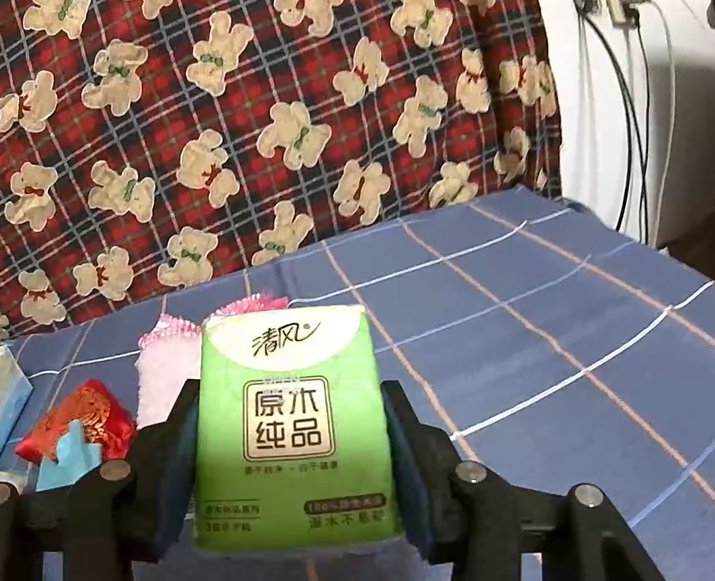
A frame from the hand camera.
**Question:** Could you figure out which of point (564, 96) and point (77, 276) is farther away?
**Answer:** point (564, 96)

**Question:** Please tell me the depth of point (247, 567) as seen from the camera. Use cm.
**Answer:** approx. 15.0 centimetres

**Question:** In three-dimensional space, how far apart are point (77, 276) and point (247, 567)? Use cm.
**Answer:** approx. 37.2 centimetres

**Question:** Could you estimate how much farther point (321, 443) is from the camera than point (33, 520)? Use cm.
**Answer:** approx. 4.1 centimetres

